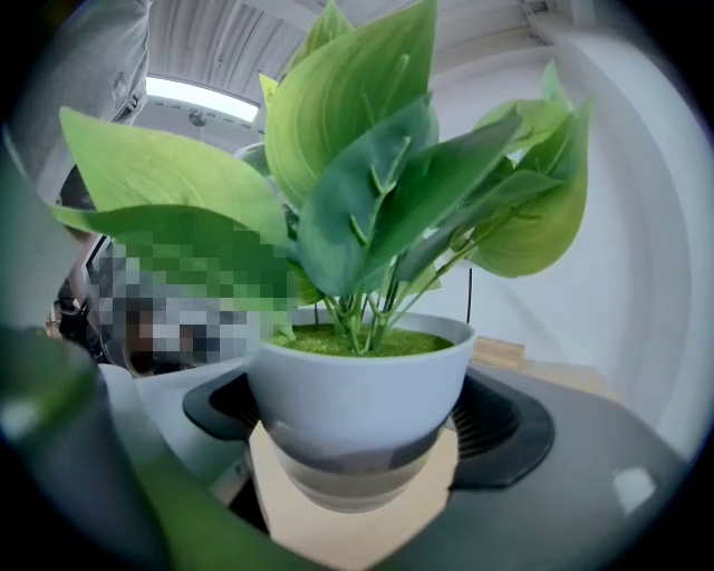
Question: The white pot at (358, 390) is how far from the camera? Answer in a sentence.
Answer: It's roughly 2 inches from the lens.

Question: Quick sanity check: the spot at (363, 433) more than 0.96 inches out from the camera?
Answer: yes

Question: Compute the depth difference, the spot at (490, 287) minus the spot at (502, 367). Tell me briefly.
Answer: Around 7 inches, I think.

Question: How far into the scene is the spot at (490, 341), counting from the camera? Tell me briefly.
Answer: Close to 22 inches.

